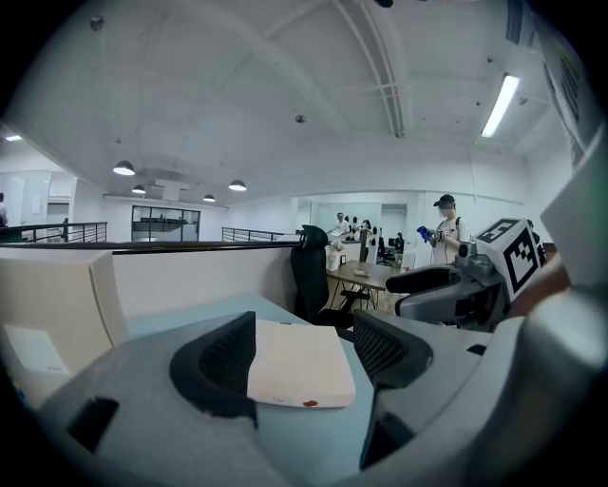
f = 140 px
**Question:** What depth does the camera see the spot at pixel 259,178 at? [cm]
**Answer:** Its depth is about 490.4 centimetres.

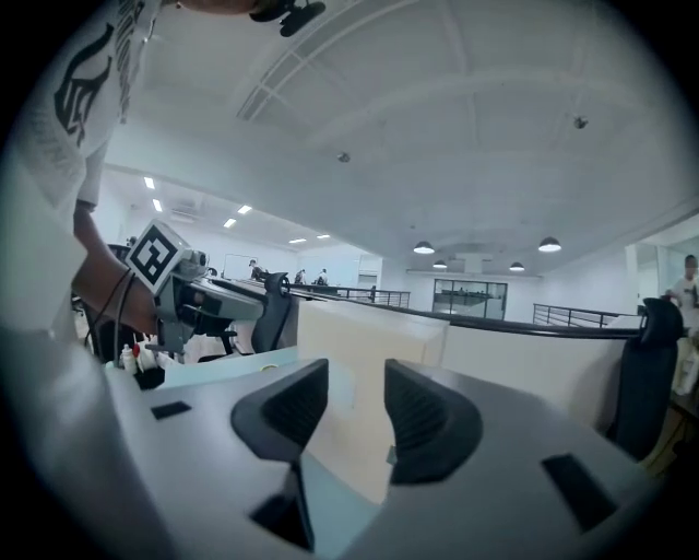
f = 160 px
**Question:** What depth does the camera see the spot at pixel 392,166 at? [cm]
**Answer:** Its depth is about 285.5 centimetres.

